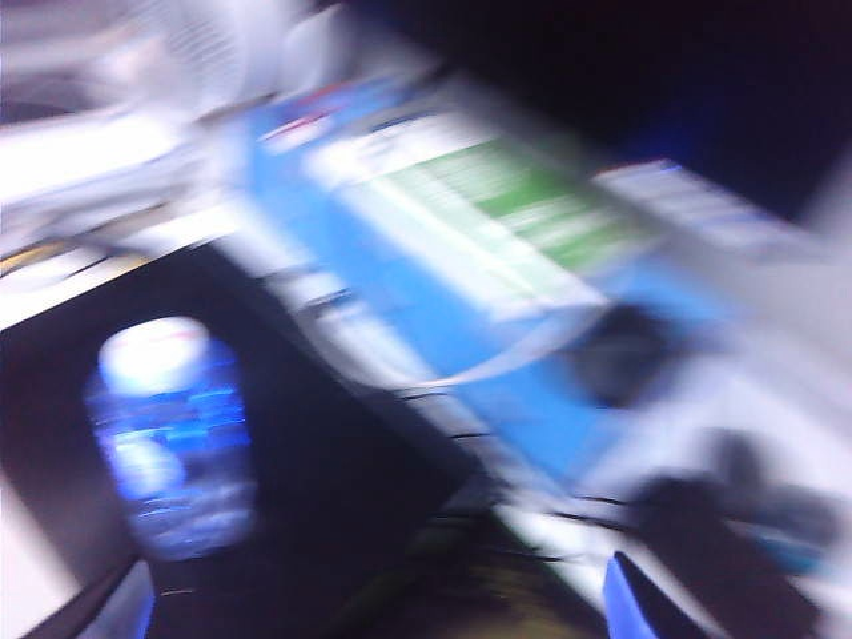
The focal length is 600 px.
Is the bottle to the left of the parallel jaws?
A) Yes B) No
A)
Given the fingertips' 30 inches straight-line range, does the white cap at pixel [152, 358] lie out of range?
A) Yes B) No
B)
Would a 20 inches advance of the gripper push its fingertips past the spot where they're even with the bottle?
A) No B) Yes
B)
